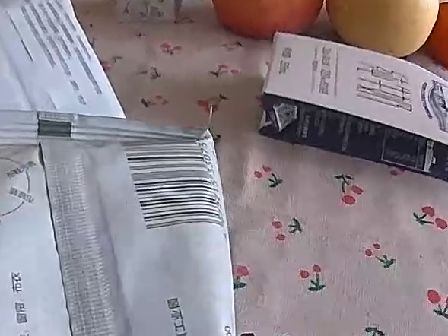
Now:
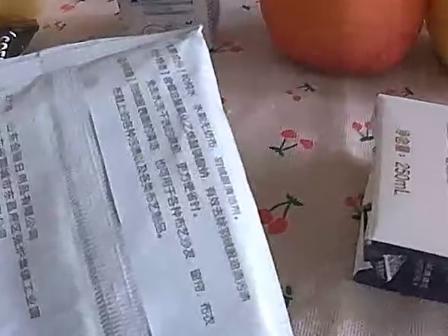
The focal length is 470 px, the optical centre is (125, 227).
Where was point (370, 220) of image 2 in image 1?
[263, 86]
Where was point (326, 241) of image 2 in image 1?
[242, 116]
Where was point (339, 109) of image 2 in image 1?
[257, 55]
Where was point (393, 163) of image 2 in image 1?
[279, 61]
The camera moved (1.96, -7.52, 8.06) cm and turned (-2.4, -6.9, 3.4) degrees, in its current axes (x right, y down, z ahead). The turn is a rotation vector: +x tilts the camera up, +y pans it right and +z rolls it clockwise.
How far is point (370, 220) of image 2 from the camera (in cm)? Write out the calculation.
Same point in image 1: (263, 86)
Lens distortion: too large to triangulate
Depth by eye ≈ 10.8 cm
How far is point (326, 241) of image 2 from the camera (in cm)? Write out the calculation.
Same point in image 1: (242, 116)
Lens distortion: too large to triangulate
Depth by eye ≈ 13.8 cm
